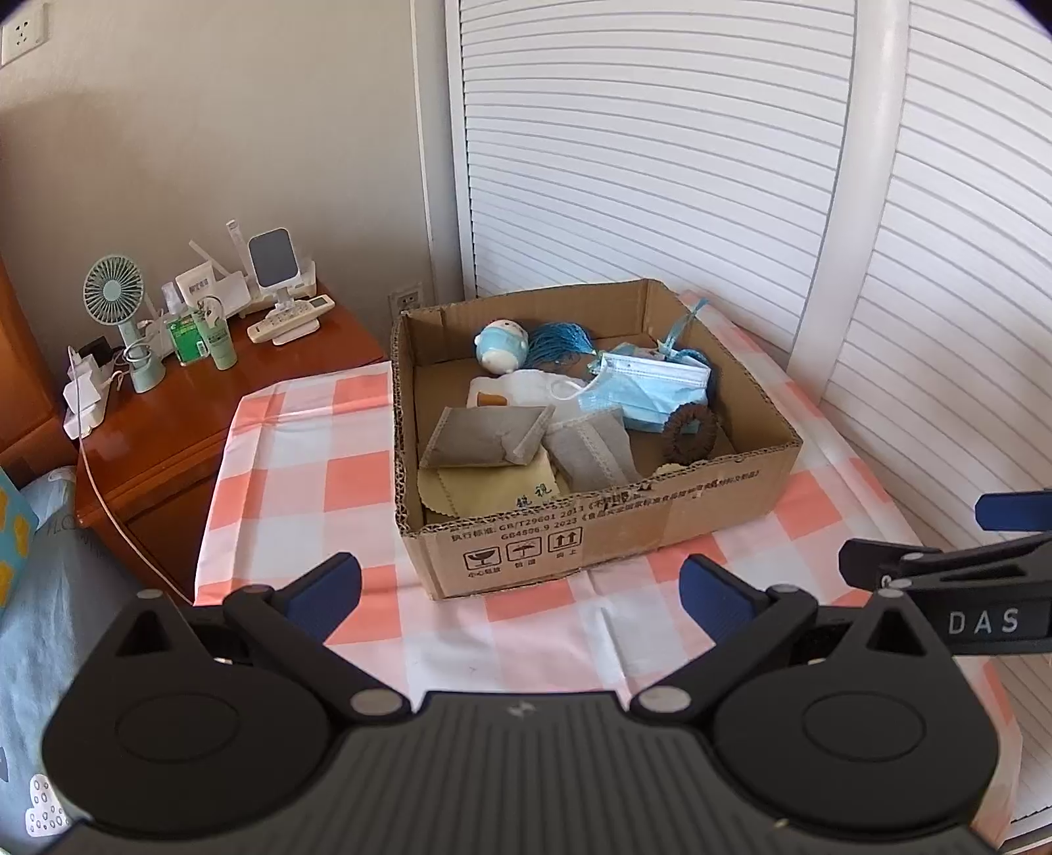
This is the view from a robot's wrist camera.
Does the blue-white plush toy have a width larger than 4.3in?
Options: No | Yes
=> No
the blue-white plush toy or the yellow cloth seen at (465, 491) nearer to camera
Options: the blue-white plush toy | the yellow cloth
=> the yellow cloth
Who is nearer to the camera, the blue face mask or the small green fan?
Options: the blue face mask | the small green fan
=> the blue face mask
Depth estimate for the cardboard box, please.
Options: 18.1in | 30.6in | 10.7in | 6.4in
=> 10.7in
